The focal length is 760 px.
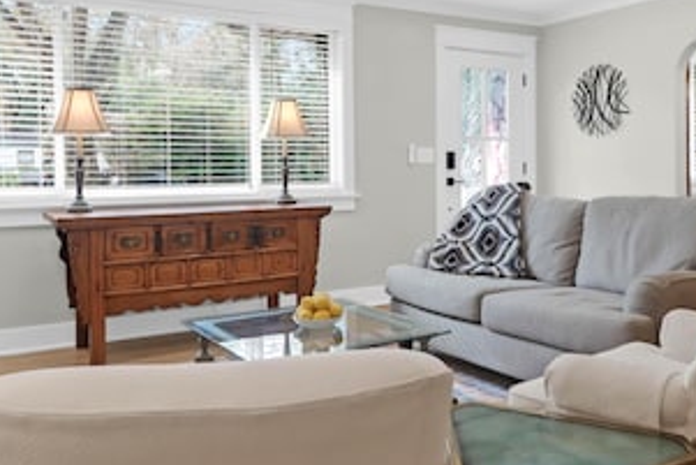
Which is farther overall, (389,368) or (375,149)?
(375,149)

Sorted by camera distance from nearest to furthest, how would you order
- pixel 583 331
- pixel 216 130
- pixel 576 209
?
pixel 583 331, pixel 576 209, pixel 216 130

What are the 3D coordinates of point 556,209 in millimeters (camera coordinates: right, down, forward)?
(1165, -135, 4208)

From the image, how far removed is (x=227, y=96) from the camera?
516 centimetres

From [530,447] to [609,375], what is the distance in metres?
0.31

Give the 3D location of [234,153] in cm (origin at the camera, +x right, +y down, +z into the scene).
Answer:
(-76, -54, 521)

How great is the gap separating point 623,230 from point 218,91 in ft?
9.08

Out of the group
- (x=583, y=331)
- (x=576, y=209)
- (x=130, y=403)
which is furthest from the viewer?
(x=576, y=209)

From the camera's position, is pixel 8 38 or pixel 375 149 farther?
pixel 375 149

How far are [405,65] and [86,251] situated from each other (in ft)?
9.44

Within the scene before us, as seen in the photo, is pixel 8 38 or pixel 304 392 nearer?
pixel 304 392

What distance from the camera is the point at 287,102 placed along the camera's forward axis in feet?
15.7

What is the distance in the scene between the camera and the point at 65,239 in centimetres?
418

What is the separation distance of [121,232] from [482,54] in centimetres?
347

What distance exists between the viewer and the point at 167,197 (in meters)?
4.95

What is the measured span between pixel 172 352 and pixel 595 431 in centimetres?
318

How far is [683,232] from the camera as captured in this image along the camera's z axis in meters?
3.56

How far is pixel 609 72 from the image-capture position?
234 inches

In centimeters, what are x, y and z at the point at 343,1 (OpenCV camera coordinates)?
(-3, -170, 547)

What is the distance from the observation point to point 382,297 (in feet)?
18.9

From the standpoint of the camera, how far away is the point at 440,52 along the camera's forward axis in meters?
5.97

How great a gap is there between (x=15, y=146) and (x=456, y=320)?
273 cm

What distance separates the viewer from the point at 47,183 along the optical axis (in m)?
4.63
